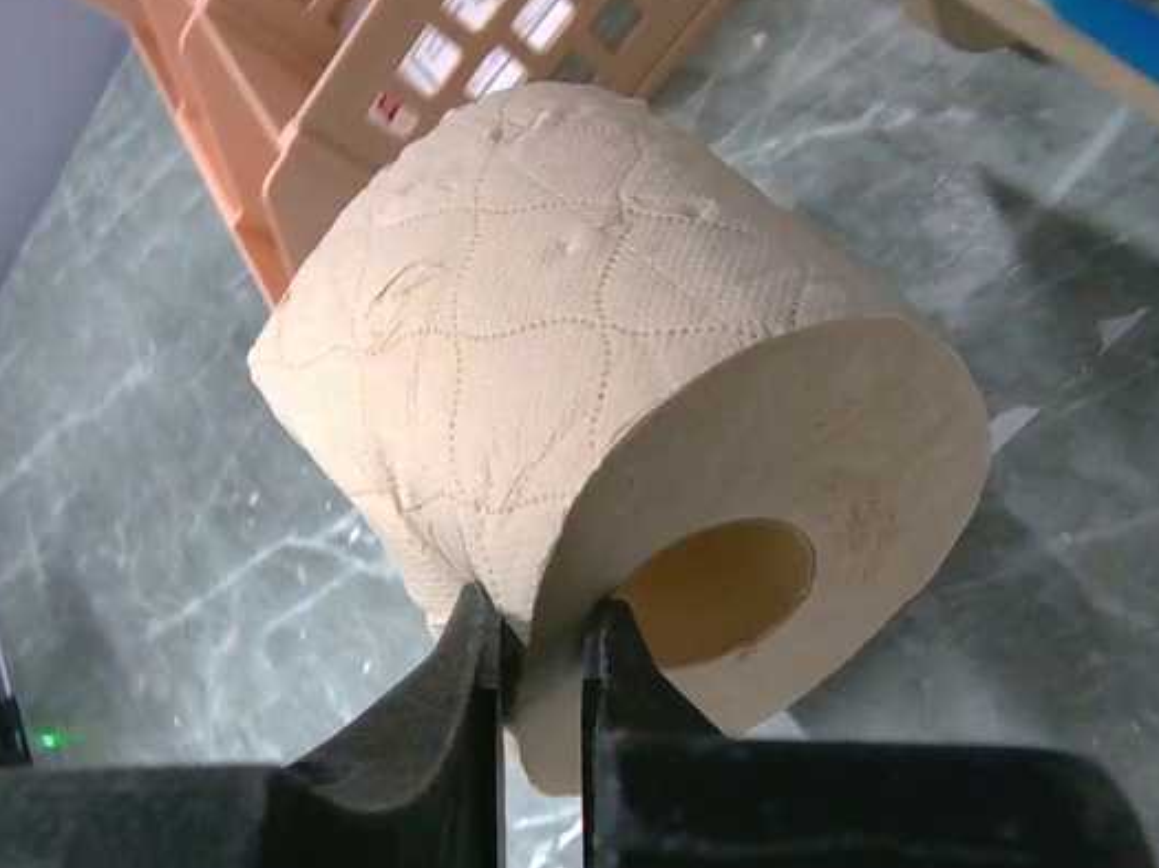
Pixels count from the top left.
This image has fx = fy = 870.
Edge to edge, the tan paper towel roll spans 8.7 cm.
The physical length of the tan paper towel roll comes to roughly 12.9 cm.
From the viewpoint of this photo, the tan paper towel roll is 11.6 cm away.
